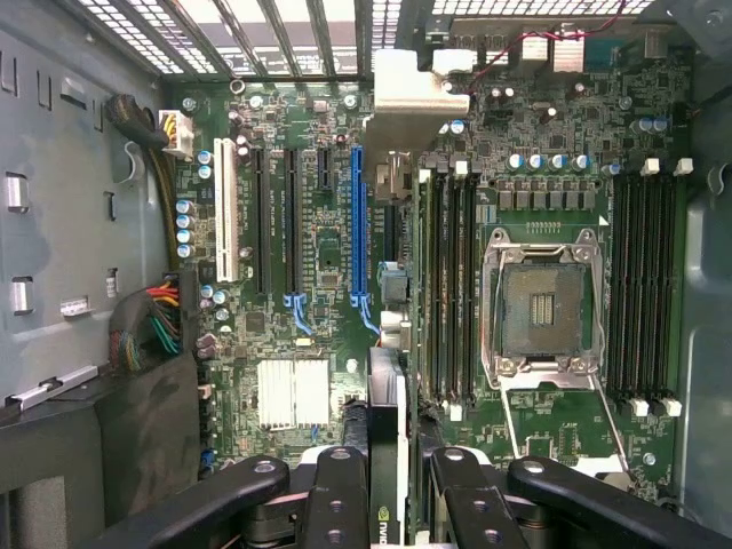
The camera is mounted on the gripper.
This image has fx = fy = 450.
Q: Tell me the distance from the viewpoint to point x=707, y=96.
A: Its depth is about 26.2 cm.
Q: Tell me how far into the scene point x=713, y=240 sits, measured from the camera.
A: I'd say 26.6 cm.
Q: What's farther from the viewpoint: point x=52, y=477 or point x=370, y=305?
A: Point x=370, y=305 sits farther back.
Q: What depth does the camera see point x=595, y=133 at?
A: Looks like 27.8 cm.
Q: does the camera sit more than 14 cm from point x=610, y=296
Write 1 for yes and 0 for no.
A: 1
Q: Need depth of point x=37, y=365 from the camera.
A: I'd say 17.4 cm.
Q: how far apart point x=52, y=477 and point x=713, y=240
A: Somewhere around 35.1 cm.
